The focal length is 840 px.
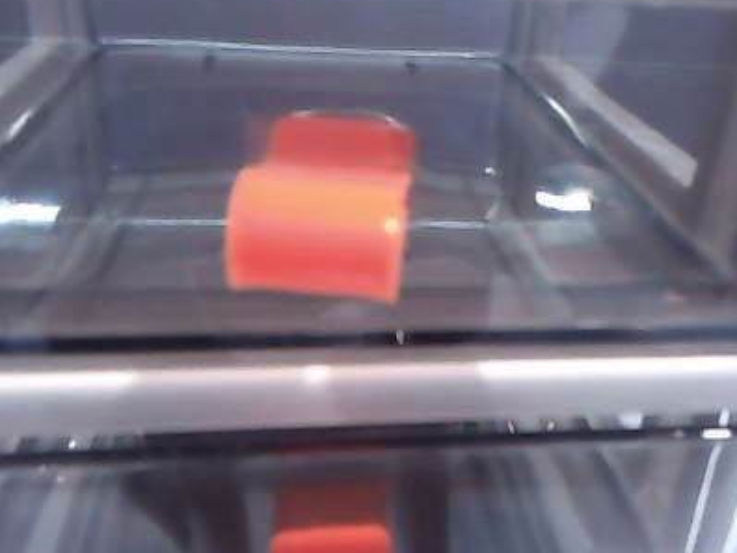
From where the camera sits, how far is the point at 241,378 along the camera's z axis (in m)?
0.098

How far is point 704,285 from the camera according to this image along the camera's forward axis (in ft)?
0.345

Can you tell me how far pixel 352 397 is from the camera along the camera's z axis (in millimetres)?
101

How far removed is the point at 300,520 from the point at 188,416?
2.2 centimetres

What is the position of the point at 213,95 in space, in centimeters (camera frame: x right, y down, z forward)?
(-1.7, -1.9, 9.3)

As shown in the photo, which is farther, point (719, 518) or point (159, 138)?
point (719, 518)

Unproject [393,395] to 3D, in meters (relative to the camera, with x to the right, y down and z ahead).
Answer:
(0.003, 0.014, 0.101)

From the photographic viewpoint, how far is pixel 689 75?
0.095 metres

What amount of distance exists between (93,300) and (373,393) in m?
0.033

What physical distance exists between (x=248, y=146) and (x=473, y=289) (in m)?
0.031

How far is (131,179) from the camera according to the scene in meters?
0.094

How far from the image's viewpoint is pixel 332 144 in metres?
0.093

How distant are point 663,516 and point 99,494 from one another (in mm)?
76

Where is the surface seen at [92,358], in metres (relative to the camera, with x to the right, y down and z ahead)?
(-0.031, 0.009, 0.098)

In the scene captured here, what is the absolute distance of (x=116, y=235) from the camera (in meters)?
0.095

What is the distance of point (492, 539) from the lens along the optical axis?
116mm

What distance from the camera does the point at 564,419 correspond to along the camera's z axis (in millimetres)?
107

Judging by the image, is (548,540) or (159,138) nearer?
(159,138)

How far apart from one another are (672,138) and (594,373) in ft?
0.098
